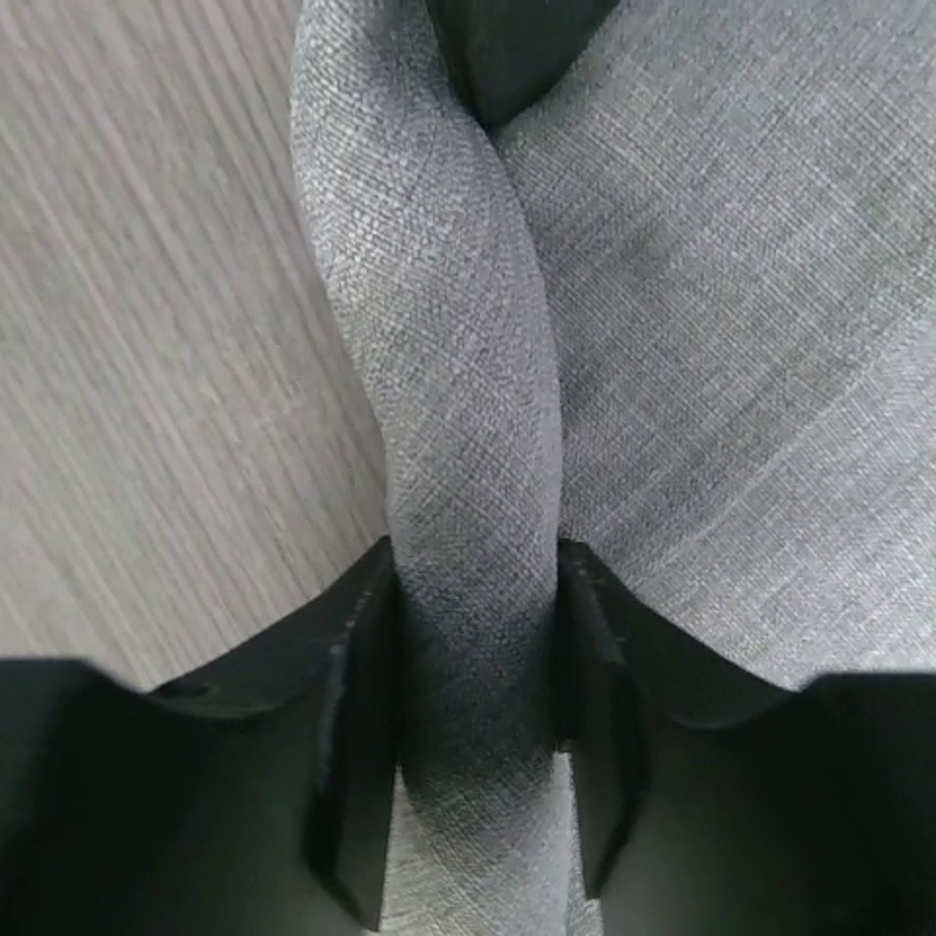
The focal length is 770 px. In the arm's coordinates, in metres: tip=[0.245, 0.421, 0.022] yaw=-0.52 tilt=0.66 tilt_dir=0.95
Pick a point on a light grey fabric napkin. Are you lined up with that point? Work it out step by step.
Light grey fabric napkin: at (808, 353)
Spot straight below the gripper: (483, 559)
Gap right in the picture ≈ 0.061 m
Gap up in the picture ≈ 0.040 m
Picture right, in the arm's axes = (cos(yaw), sin(yaw)) = (cos(-0.52), sin(-0.52)) = (0.868, -0.497)
Picture up, in the arm's axes = (-sin(yaw), cos(yaw)) = (0.497, 0.868)
Move = gap right × picture right + gap up × picture up = 0.061 × (0.868, -0.497) + 0.040 × (0.497, 0.868) = (0.073, 0.004) m
New position = tip + move = (0.245, 0.421) + (0.073, 0.004) = (0.318, 0.425) m
Distance to move = √(0.073² + 0.004²) = 0.073 m
Lined up (within 0.02 m)? 0.073 ≥ 0.02, so no
